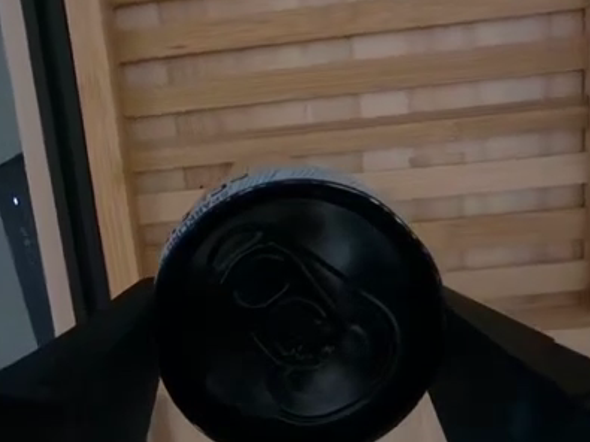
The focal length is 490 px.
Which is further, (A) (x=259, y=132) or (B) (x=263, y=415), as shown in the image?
(A) (x=259, y=132)

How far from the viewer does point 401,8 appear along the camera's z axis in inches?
9.11

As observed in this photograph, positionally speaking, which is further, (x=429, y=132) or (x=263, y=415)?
(x=429, y=132)

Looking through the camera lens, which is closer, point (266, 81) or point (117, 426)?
point (117, 426)

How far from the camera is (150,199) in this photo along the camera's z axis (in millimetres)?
241

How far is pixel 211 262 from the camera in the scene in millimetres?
88

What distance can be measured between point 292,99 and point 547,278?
0.15 m

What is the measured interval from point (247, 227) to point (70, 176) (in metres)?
0.18

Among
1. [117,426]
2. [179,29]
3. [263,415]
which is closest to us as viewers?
[117,426]

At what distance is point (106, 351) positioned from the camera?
0.07 meters

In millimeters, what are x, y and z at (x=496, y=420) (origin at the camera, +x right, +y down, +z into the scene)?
(31, 31, 78)

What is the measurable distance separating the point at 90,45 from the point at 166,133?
2.09 inches

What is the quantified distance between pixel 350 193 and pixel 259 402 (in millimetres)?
43

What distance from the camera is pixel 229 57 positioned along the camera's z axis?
0.765ft

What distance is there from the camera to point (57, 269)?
23.9cm

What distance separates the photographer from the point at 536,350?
0.247 ft

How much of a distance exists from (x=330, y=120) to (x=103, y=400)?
196 millimetres

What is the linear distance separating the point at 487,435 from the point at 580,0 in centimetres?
22.6

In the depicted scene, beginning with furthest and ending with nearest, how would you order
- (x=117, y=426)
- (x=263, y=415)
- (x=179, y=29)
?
(x=179, y=29)
(x=263, y=415)
(x=117, y=426)

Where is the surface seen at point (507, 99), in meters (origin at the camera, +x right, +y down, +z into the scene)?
(0.101, -0.058, 0.240)

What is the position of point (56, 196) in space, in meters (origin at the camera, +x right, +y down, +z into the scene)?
(-0.118, -0.012, 0.228)

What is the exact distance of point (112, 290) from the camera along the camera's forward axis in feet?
0.78

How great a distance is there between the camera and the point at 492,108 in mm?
240
